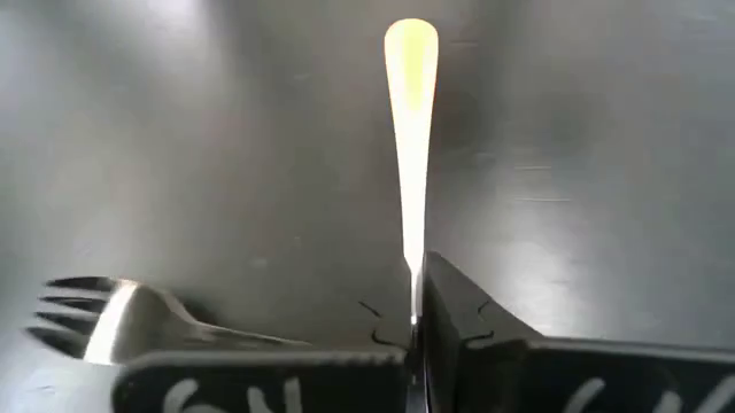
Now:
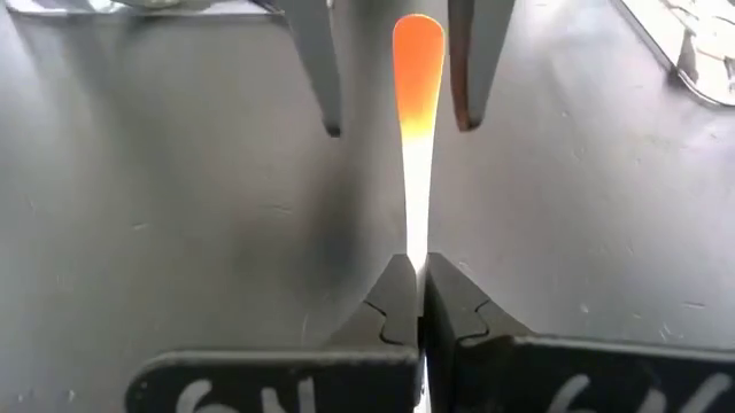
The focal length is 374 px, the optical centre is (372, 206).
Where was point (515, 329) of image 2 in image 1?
on the gripper
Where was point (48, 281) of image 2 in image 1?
[123, 104]
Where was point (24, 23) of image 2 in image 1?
out of view
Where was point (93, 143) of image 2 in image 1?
out of view
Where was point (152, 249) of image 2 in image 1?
[242, 61]
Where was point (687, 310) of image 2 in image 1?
out of view
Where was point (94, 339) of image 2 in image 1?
[184, 171]
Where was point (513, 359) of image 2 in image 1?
on the gripper
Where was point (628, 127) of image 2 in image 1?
out of view
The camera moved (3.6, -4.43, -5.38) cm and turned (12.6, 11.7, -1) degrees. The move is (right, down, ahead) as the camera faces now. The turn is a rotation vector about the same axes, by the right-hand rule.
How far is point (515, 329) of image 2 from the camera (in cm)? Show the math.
In image 1: it moves with the camera, so can't triangulate
Depth ≈ 6.5 cm
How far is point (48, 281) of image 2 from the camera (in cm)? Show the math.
In image 1: (123, 104)
Lens distortion: small
Without the rotation = (123, 104) rotated by (-12.6, -11.7, 1) degrees = (9, 173)
Shift in y = 173 - 281 = -108 px
Pixels from centre = 173 - 206 = -33 px
Depth = (focal length × move down - pixels from centre × move ahead) / shift = (374 × (-4.43) - (-33) × (-5.38)) / (-108) = (-1656.82 - 177.54) / (-108) = -1834.36 / (-108) = 17.0 cm
